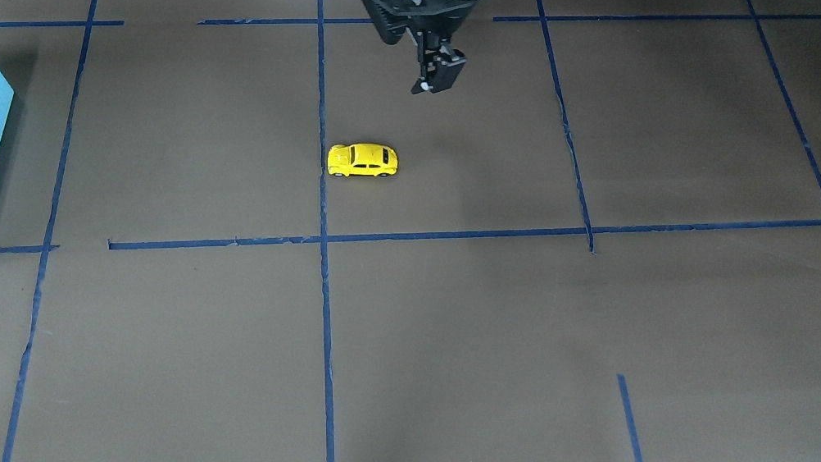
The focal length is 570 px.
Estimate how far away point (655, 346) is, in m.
0.79
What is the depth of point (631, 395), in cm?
75.9
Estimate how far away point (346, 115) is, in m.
0.92
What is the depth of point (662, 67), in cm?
99.1
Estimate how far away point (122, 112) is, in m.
0.91
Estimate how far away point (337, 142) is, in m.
0.88
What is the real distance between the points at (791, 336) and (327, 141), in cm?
73.0
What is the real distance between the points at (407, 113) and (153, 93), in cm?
41.5
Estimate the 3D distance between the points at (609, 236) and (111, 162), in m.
0.77
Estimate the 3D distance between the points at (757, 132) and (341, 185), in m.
0.70
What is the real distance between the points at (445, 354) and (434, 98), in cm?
40.7
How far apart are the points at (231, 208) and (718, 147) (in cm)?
79.0
